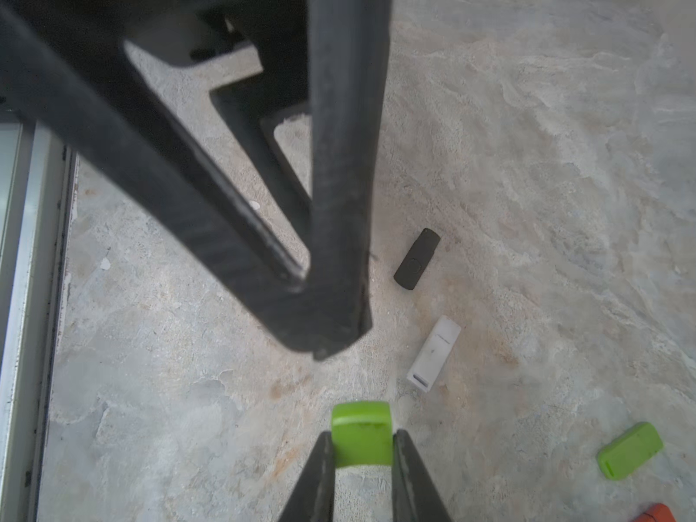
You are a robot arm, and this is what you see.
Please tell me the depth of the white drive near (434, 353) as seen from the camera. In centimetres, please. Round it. The white drive near (434, 353) lies at roughly 22 cm from the camera.
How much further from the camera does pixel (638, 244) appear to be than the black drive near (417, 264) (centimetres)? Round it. From the camera, pixel (638, 244) is more distant than the black drive near (417, 264) by 4 cm.
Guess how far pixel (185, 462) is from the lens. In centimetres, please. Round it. The range from the camera to pixel (185, 462) is 18 cm.
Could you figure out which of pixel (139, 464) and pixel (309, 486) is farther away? Checking pixel (139, 464) against pixel (309, 486), the farther from the camera turns out to be pixel (139, 464).
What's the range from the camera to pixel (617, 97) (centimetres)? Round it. Seen from the camera, pixel (617, 97) lies at a depth of 35 cm.
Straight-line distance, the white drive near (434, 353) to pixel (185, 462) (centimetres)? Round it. The distance from the white drive near (434, 353) to pixel (185, 462) is 18 cm.
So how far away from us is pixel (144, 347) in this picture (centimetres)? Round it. The camera is separated from pixel (144, 347) by 21 cm.
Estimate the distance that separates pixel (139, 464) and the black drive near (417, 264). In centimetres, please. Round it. Between pixel (139, 464) and the black drive near (417, 264), the distance is 23 cm.
